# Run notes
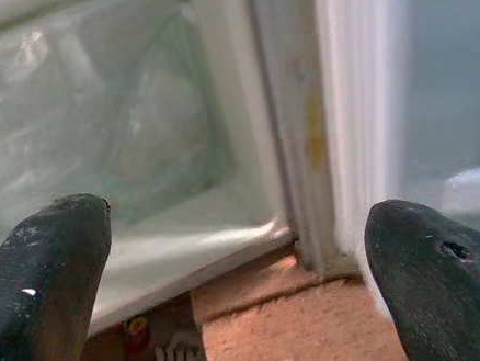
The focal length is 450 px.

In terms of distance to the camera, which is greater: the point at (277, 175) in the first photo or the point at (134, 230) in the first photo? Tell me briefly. Farther: the point at (134, 230) in the first photo
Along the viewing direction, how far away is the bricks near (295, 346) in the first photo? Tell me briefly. Estimated at 39.4 cm.
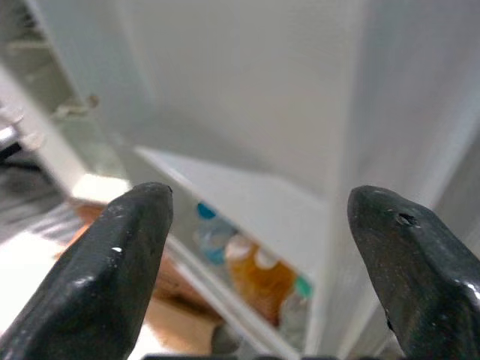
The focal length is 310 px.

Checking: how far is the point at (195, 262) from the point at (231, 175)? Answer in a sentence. I'd say 27.2 cm.
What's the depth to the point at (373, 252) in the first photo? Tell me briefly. Around 10.2 cm.
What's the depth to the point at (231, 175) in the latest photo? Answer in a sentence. The point at (231, 175) in the latest photo sits about 35.6 cm away.
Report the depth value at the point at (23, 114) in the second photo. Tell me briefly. Somewhere near 72.9 cm.
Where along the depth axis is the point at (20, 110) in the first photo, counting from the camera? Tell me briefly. Roughly 35.3 cm from the viewpoint.
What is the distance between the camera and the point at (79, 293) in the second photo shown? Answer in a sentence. That's 5.5 cm.
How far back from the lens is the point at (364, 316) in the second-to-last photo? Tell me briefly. 40.3 cm.
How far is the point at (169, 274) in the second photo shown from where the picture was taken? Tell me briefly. Somewhere near 81.1 cm.
